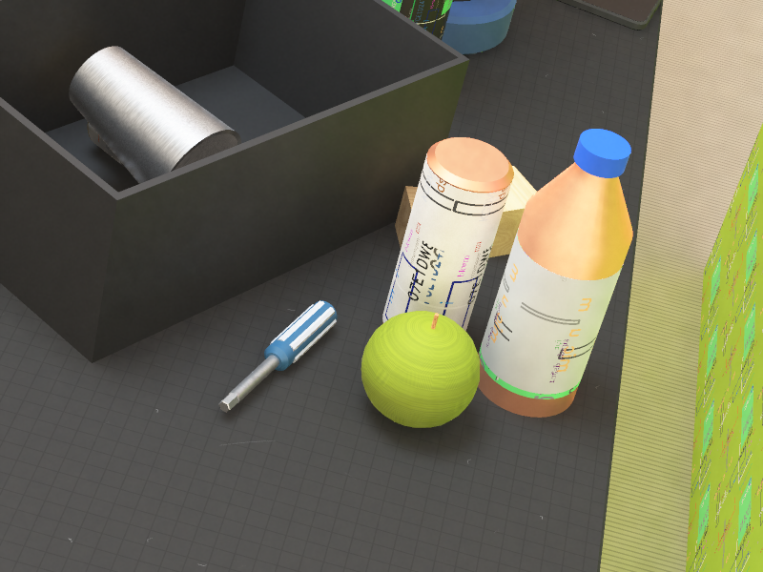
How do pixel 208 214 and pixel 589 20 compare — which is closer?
pixel 208 214

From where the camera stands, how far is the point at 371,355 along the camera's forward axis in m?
1.112

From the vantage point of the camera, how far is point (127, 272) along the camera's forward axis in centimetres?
109.5

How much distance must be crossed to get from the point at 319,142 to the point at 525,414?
0.208 metres

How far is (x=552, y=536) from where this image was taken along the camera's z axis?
109.0 centimetres

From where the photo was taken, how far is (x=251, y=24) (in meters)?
1.373

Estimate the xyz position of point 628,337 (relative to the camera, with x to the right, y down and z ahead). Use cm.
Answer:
(34.0, 7.2, 264.2)

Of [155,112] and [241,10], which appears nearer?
[155,112]

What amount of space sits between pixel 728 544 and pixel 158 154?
1.145m

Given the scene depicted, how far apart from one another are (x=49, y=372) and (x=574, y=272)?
0.309 m

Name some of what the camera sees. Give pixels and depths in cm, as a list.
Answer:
- screwdriver [286,348]: 114.2 cm
- bottle [558,282]: 110.4 cm

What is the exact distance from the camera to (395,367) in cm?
109.8

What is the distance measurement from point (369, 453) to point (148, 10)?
369 millimetres

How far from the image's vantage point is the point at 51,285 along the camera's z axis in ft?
3.685

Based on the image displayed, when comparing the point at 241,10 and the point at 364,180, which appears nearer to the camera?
the point at 364,180

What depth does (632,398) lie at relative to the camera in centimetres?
254.0

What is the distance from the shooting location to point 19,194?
3.652 ft

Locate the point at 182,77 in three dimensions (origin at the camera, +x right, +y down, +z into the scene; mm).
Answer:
(-142, -149, 1364)
